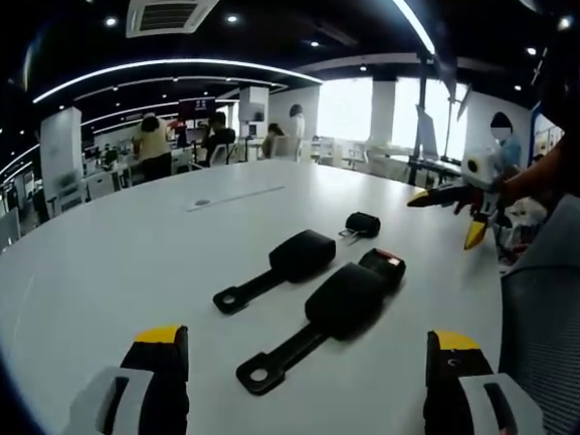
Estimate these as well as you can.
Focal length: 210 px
distance from camera to pixel (x=338, y=265) (cm) = 27.8
line length pixel (x=216, y=191) to pixel (x=318, y=46) (cm) = 424.3
estimated depth of pixel (x=352, y=160) (cm) = 379.4
sensor-to-pixel (x=378, y=299) distance (cm) = 18.8
pixel (x=287, y=65)-pixel (x=261, y=203) closer to camera = pixel (x=261, y=203)
depth to pixel (x=318, y=46) (cm) = 316.9
range to pixel (x=216, y=191) (cm) = 59.0
